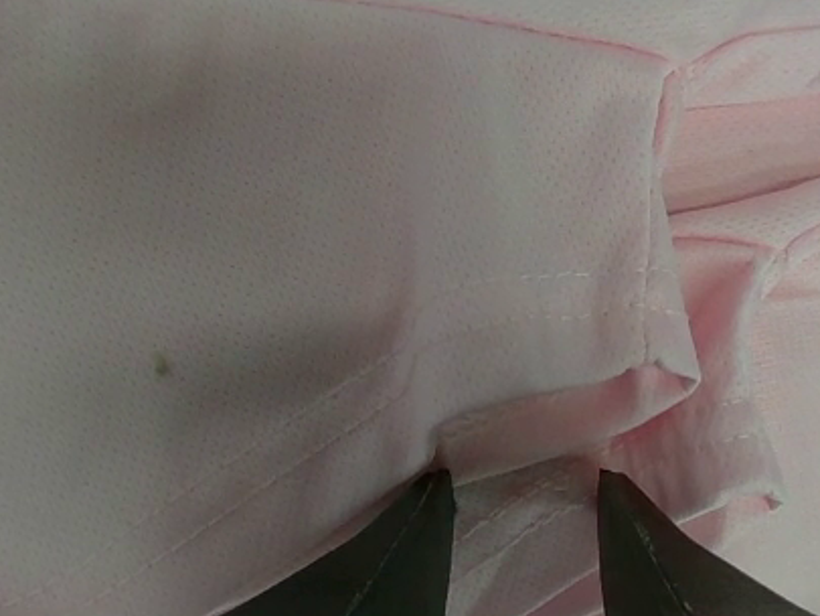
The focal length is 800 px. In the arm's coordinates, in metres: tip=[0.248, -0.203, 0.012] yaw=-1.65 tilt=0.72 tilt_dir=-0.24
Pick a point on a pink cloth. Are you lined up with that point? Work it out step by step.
Pink cloth: pixel (754, 205)
Where the gripper would land if lowered straight down: (520, 484)
Offset right in the image ≈ 0.046 m
Offset up in the image ≈ 0.052 m
Image right, in the arm's axes = (cos(yaw), sin(yaw)) = (cos(-1.65), sin(-1.65)) = (-0.079, -0.997)
Image up, in the arm's axes = (-sin(yaw), cos(yaw)) = (0.997, -0.079)
Move = offset right × image right + offset up × image up = 0.046 × (-0.079, -0.997) + 0.052 × (0.997, -0.079) = (0.048, -0.050) m
New position = tip + move = (0.248, -0.203) + (0.048, -0.050) = (0.296, -0.253) m
Length of the move = √(0.048² + (-0.050)²) = 0.069 m
Lined up (within 0.02 m)? 0.069 ≥ 0.02, so no
